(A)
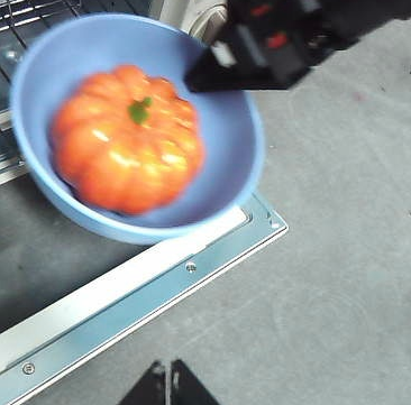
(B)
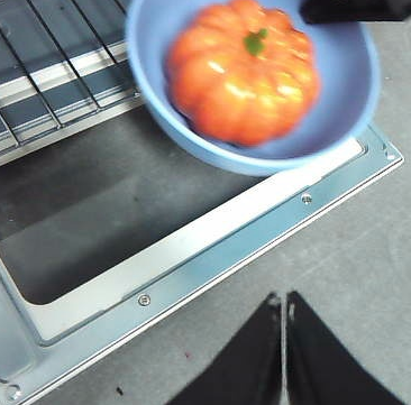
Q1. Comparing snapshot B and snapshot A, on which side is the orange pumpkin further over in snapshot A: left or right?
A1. left

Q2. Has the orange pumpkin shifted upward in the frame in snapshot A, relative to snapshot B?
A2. no

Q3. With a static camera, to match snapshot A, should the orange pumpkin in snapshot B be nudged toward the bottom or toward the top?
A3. toward the bottom

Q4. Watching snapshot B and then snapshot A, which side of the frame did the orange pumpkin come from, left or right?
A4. right

